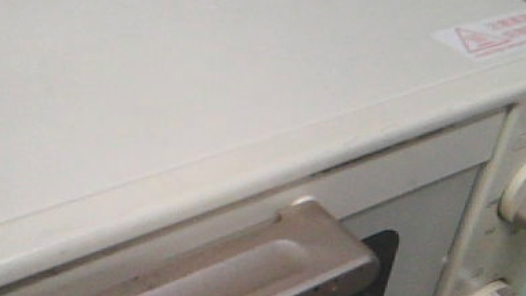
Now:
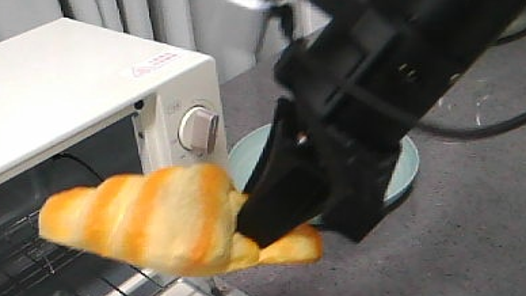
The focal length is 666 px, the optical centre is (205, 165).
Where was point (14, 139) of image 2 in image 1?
[203, 138]
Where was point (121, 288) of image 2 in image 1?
out of view
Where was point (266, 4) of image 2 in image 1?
moved
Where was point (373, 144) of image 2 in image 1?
moved
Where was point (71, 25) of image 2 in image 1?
out of view
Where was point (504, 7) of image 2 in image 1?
moved
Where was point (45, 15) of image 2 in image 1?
out of view
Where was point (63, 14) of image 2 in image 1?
out of view
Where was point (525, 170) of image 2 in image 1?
out of view
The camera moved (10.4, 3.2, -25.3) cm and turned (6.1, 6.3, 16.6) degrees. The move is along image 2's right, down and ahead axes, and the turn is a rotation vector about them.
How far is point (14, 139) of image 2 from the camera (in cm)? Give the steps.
Match in image 1: (203, 138)
Lens distortion: small
Corrected for the turn = (203, 138) rotated by (-6.1, -6.3, -16.6) degrees = (133, 220)
Parallax in x = 133 − 14 = 119 px
Pixels from centre = 133 − 205 = -72 px
Depth = (focal length × move right − pixels from centre × move ahead) ÷ parallax = (666 × 10.4 − (-72) × (-25.3)) ÷ 119 = (6926.4 − 1821.6) ÷ 119 = 5104.8 ÷ 119 = 42.9 cm
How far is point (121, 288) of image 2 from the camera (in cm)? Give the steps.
Match in image 1: out of view, so can't triangulate
Estimated depth ≈ 53.8 cm
